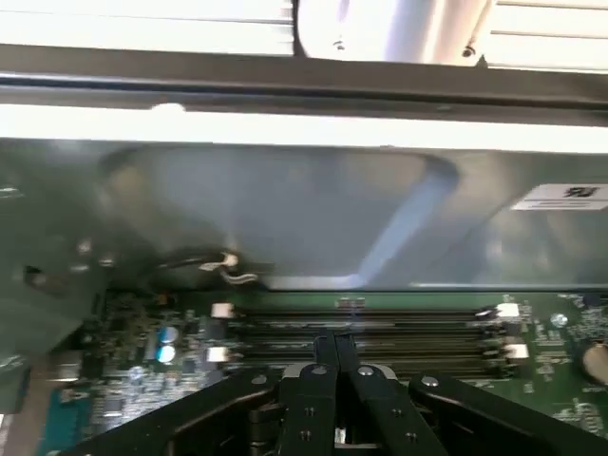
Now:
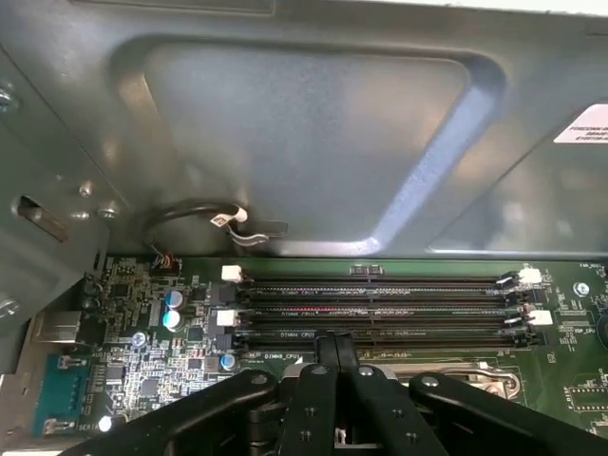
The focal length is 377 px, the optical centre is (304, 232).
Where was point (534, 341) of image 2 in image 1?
[510, 373]
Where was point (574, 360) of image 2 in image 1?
[551, 389]
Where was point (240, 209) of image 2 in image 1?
[229, 256]
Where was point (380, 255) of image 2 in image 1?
[366, 288]
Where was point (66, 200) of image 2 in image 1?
[66, 258]
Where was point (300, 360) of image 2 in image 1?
hidden
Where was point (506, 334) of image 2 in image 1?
[485, 366]
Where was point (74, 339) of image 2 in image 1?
[75, 377]
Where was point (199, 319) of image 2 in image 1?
[192, 352]
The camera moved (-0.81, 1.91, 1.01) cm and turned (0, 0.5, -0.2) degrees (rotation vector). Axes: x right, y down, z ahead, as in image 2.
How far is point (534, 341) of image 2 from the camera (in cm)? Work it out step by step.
In image 1: (510, 373)
Lens distortion: small
Without the rotation = (510, 373) rotated by (0, -0.5, 0.2) degrees = (505, 373)
Disparity in y = 373 - 341 = 32 px
Pixels from centre = 373 - 232 = 141 px
Depth = (focal length * move down - pixels from centre * move ahead) / disparity = (377 * 1.91 - 141 * 1.01) / 32 = (720.07 - 142.41) / 32 = 577.66 / 32 = 18.1 cm
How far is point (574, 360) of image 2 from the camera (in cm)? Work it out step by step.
In image 1: (551, 389)
Lens distortion: small
Without the rotation = (551, 389) rotated by (0, -0.5, 0.2) degrees = (546, 389)
Disparity in y = 389 - 360 = 29 px
Pixels from centre = 389 - 232 = 157 px
Depth = (focal length * move down - pixels from centre * move ahead) / disparity = (377 * 1.91 - 157 * 1.01) / 29 = (720.07 - 158.57) / 29 = 561.5 / 29 = 19.4 cm
